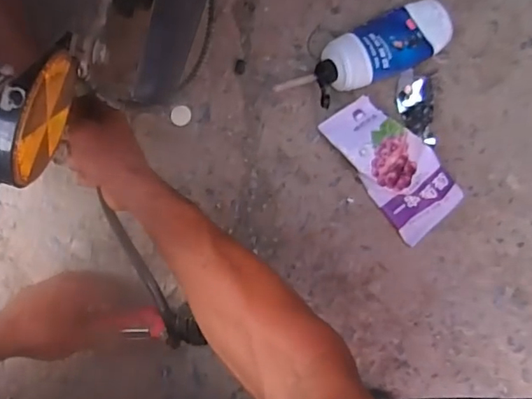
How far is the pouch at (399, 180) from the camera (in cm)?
61.1
